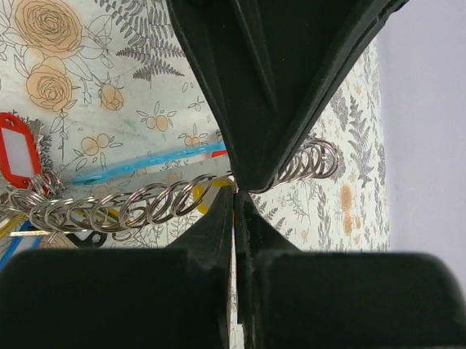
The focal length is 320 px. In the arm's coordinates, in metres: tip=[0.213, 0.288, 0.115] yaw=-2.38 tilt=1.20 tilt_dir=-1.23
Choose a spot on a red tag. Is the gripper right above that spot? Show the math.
Red tag: pixel (16, 149)
Spot straight below the gripper: (123, 198)
Error right in the image ≈ -0.069 m
Error up in the image ≈ 0.026 m
Image right, in the arm's axes = (cos(yaw), sin(yaw)) = (cos(-2.38), sin(-2.38)) = (-0.724, -0.690)
Image up, in the arm's axes = (-sin(yaw), cos(yaw)) = (0.690, -0.724)
Move = error right × image right + error up × image up = -0.069 × (-0.724, -0.690) + 0.026 × (0.690, -0.724) = (0.068, 0.029) m
Goal = tip + move = (0.213, 0.288) + (0.068, 0.029) = (0.281, 0.317) m
Distance to move = √(0.068² + 0.029²) = 0.074 m
Lined up (within 0.02 m)? 0.074 ≥ 0.02, so no
